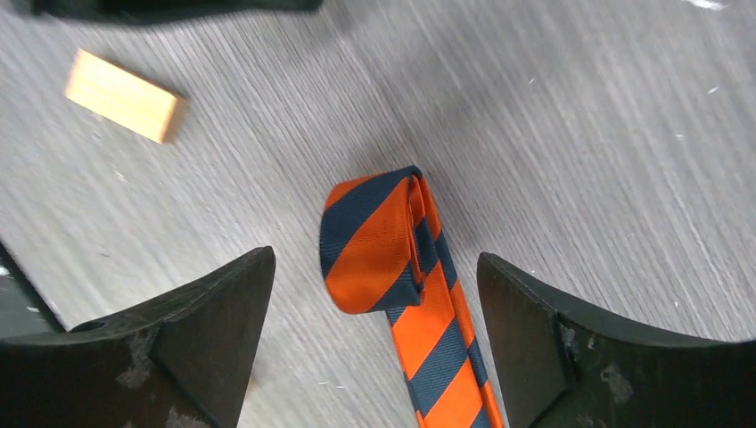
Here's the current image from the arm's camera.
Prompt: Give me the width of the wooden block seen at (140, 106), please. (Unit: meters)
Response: around 0.024 meters

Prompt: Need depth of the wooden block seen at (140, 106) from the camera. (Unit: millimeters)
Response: around 187 millimeters

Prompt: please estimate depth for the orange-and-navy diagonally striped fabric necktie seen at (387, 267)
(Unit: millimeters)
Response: around 146 millimeters

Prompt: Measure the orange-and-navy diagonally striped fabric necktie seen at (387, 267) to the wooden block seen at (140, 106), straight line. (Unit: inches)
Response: around 5.8 inches

